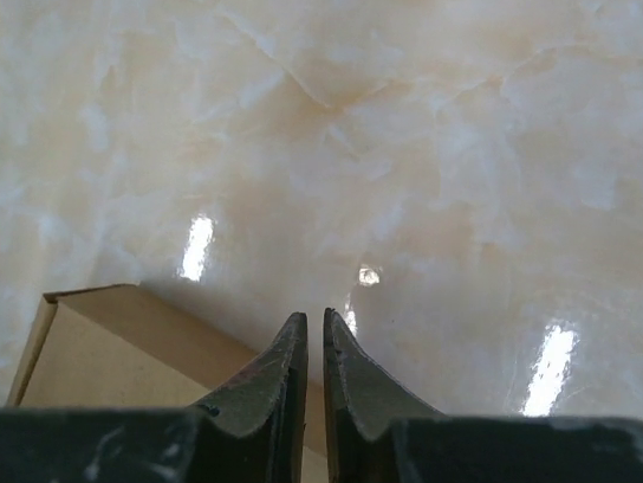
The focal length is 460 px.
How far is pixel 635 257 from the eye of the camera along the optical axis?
0.574 ft

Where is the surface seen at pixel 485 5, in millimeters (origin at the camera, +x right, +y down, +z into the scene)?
(67, -96, 190)

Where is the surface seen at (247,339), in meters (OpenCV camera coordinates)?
(-0.034, 0.045, 0.212)

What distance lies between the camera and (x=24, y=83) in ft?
0.80

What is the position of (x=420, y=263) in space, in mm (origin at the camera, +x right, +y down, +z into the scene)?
(41, 9, 194)

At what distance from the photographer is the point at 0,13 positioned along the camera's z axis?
0.25 meters

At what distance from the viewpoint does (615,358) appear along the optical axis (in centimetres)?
17.6

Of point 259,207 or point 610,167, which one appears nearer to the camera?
point 610,167

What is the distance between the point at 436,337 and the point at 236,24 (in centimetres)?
16.6

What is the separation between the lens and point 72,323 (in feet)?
0.57

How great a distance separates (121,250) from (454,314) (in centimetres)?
16.1

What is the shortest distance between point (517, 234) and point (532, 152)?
3.3 cm

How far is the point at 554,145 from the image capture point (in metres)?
0.18

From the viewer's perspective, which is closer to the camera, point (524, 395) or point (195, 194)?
point (524, 395)

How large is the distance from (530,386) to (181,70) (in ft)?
0.69

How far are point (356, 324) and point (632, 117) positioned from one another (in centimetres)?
13.6

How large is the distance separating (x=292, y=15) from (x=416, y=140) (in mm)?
80

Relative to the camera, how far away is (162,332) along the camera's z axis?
19.1 centimetres

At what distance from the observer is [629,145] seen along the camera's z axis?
0.18 metres

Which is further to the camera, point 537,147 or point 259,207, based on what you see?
point 259,207

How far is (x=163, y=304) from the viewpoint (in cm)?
21.9
